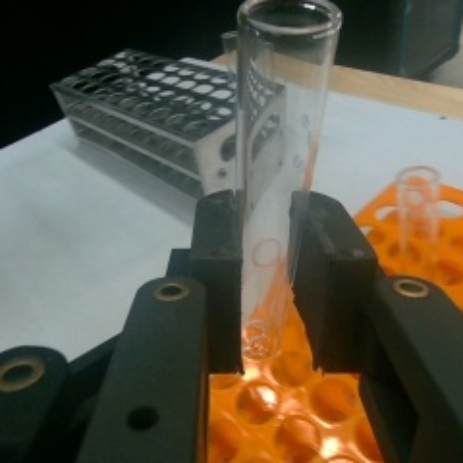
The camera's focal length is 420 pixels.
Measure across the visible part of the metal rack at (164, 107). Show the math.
Actual size: about 11.8 cm
Edge pixels: (129, 159), (183, 58)
Apparent size = sqrt((183 - 129)^2 + (159 - 58)^2) = 115 px
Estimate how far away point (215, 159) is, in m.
0.316
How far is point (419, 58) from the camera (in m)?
1.670
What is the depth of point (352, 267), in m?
0.078
